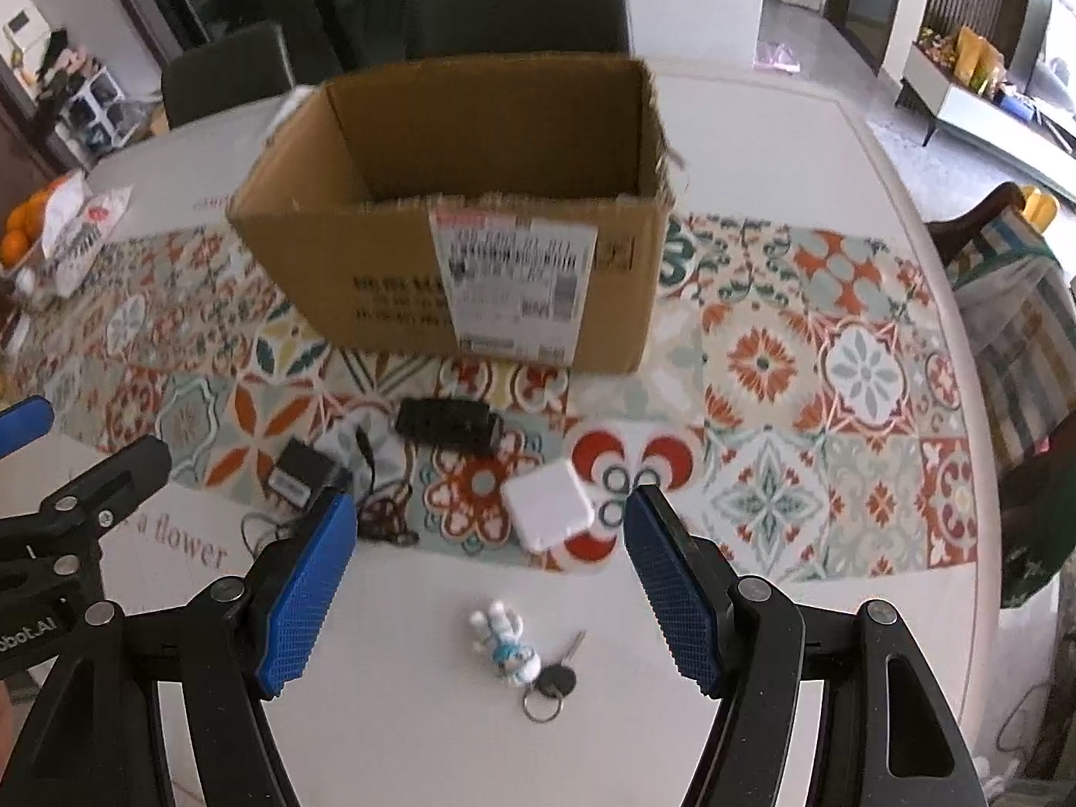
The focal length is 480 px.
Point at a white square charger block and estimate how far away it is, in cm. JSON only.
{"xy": [549, 503], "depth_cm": 25.5}
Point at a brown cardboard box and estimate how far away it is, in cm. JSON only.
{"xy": [394, 150], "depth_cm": 34.3}
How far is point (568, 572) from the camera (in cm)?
26.2
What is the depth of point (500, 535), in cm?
27.9
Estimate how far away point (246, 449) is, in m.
0.34
